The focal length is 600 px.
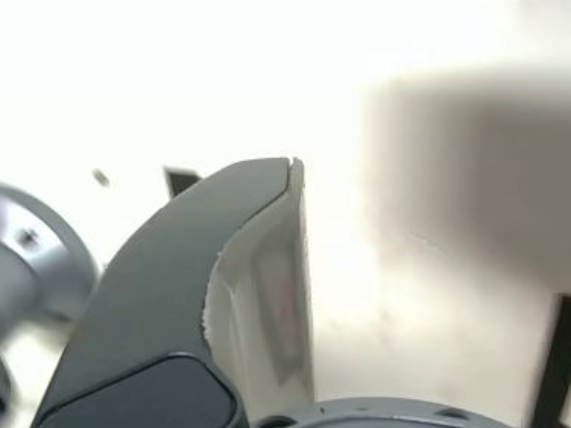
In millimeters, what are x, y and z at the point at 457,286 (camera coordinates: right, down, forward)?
(82, 34, 278)

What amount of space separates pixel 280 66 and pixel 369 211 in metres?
0.077

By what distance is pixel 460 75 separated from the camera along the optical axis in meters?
0.225

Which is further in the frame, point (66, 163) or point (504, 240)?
point (66, 163)

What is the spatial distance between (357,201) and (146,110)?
0.358 feet

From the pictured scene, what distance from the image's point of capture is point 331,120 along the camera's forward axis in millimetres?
254

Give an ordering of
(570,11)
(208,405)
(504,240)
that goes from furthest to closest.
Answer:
(504,240)
(570,11)
(208,405)

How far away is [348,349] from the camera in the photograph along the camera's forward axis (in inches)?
12.83

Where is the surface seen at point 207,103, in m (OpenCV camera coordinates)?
(-0.035, -0.050, 0.271)

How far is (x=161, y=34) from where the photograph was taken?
10.20 inches

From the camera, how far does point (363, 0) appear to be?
0.730 feet

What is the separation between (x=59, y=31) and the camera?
0.276 m

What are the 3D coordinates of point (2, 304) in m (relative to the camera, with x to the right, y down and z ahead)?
(-0.158, 0.050, 0.331)

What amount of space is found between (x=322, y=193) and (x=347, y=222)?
1.8cm

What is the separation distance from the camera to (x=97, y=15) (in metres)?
0.265

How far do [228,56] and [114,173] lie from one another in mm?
99

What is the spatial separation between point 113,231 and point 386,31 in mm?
193

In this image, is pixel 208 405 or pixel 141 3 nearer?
pixel 208 405

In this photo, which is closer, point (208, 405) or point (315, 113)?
point (208, 405)

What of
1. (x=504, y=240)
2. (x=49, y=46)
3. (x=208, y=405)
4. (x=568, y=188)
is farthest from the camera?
(x=49, y=46)

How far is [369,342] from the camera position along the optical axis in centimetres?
31.8

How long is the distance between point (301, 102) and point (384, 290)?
0.104 m

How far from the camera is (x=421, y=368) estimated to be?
1.035 feet
